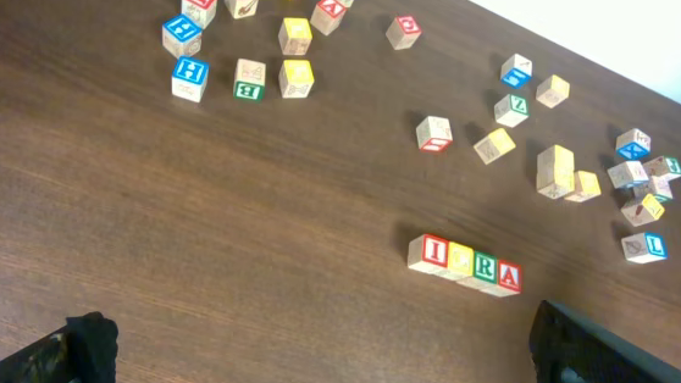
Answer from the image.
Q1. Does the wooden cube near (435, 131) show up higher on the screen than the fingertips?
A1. Yes.

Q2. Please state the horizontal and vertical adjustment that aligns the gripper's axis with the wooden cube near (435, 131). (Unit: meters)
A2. 0.147 meters to the right, then 0.071 meters down.

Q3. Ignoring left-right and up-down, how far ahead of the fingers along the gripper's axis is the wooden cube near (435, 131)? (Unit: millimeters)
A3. 388 millimeters.

